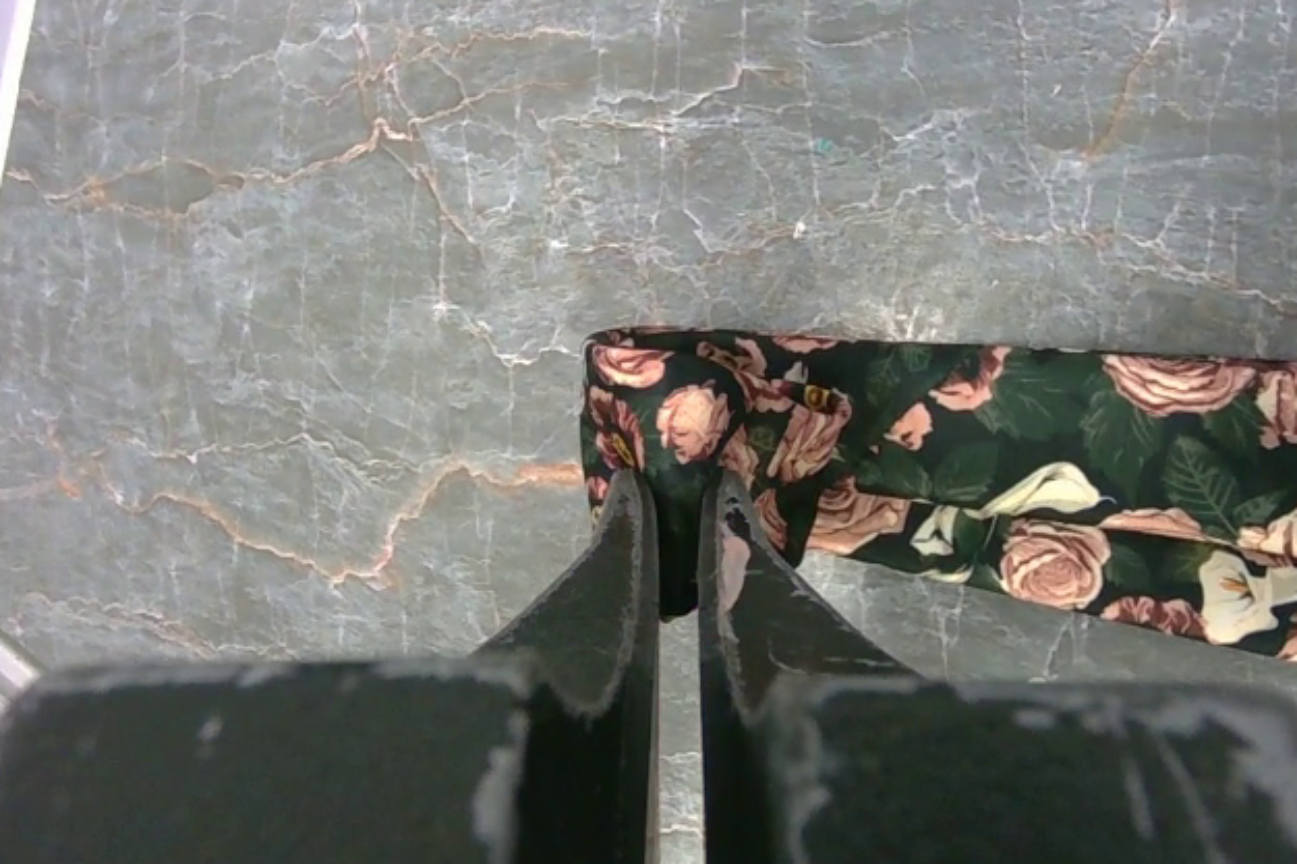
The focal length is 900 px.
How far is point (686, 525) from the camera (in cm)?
12.1
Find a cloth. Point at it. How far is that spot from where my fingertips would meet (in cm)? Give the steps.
Where the fingertips would meet: at (683, 496), depth ≈ 14.9 cm
Cloth: at (1293, 510), depth ≈ 15.1 cm
Forward = object depth − fingertip depth = 15.1 − 14.9 = 0.2 cm
Right of the fingertips ≈ 10.4 cm
Down from the fingertips ≈ 0.3 cm
Total distance = √(forward² + right² + down²) = √(0.2² + 10.4² + 0.3²) = 10.4 cm
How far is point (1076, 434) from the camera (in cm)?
16.5
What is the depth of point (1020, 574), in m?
0.175
